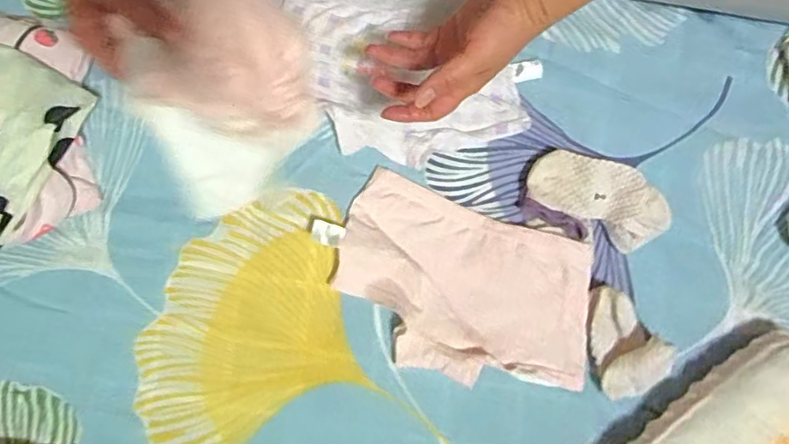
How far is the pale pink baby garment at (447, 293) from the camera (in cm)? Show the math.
Edge pixels: (337, 248), (586, 335)
Physical size ≈ 25.0 cm
Size in pixels = √((586 − 337)² + (335 − 248)²) = 264 px
Focal length ≈ 550 px
Distance from the camera = focal length × physical size / size in pixels = 550 × 25.0 / 264 = 52.1 cm
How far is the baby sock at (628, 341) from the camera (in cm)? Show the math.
Edge pixels: (612, 287), (612, 400)
Physical size ≈ 10.3 cm
Size in pixels = 400 − 287 = 113 px
Distance from the camera = focal length × physical size / size in pixels = 550 × 10.3 / 113 = 50.1 cm
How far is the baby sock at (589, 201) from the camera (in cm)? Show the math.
Edge pixels: (526, 177), (671, 223)
Physical size ≈ 14.4 cm
Size in pixels = √((671 − 526)² + (223 − 177)²) = 152 px
Distance from the camera = focal length × physical size / size in pixels = 550 × 14.4 / 152 = 52.1 cm
